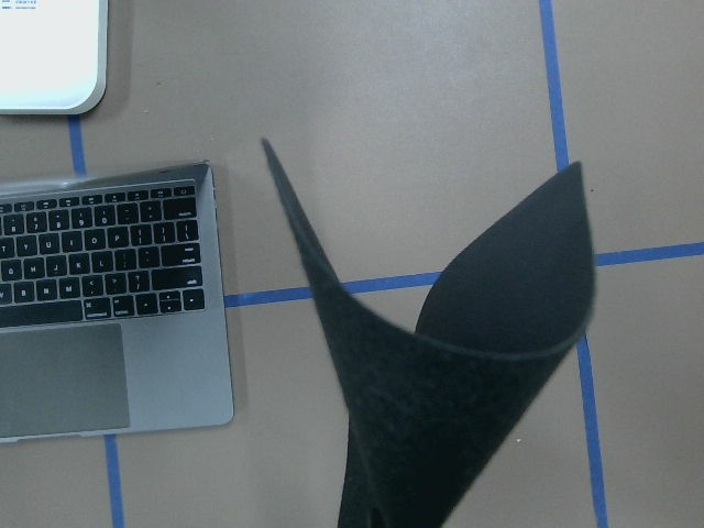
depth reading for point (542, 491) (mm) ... 407
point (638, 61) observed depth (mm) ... 415
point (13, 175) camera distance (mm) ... 410
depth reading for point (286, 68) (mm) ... 415
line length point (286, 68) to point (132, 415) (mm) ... 306
